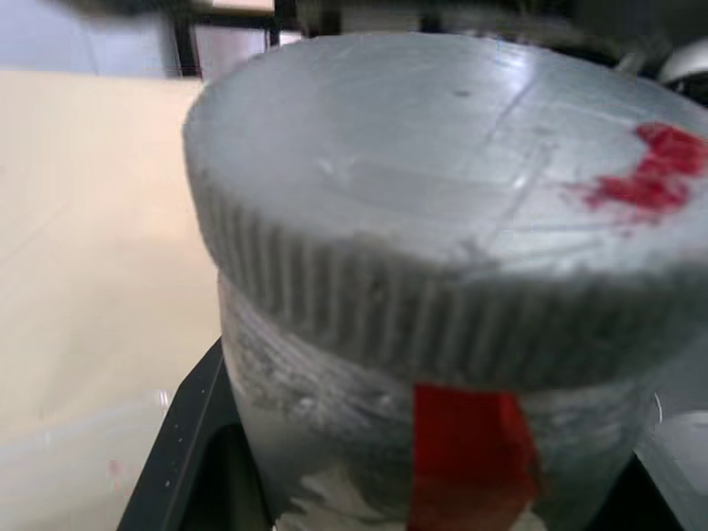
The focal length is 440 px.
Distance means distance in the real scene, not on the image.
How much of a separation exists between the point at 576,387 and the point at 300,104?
0.05 metres

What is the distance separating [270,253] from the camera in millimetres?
52

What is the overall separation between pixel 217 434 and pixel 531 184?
54mm

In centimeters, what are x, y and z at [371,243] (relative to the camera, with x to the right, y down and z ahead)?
(0.2, -0.3, 4.7)

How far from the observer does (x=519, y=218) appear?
0.05 metres

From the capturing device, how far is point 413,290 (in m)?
0.05

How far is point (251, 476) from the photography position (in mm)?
65

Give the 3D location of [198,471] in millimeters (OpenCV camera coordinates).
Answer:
(-21, 27, 57)

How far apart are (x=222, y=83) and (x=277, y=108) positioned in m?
0.01

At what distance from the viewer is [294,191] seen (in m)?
0.05

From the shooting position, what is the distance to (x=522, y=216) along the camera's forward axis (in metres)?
0.05

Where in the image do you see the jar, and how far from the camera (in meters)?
(443,444), 0.056 meters

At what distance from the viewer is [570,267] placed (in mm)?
46

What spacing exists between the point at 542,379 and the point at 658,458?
28 mm

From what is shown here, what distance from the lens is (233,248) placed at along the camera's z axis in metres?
0.06
